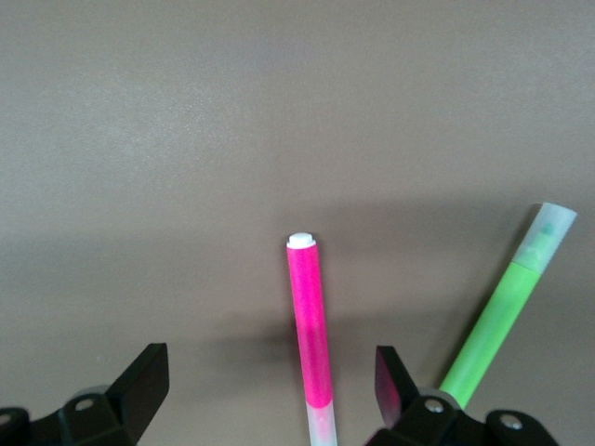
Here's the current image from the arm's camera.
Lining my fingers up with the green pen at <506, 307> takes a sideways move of 11.9 centimetres to the right.
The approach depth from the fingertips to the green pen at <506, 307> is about 2.3 centimetres.
